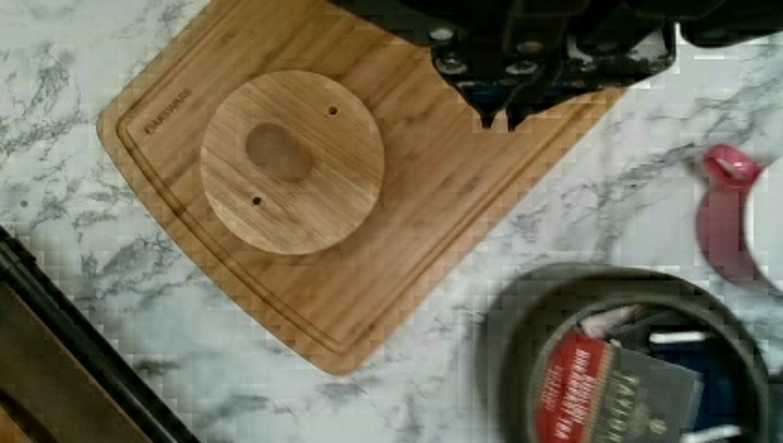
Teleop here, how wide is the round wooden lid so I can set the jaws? 5.5 in.
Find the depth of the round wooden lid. 15.4 in.
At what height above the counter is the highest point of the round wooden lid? 4.5 in.
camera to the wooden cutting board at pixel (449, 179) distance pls 18.2 in.
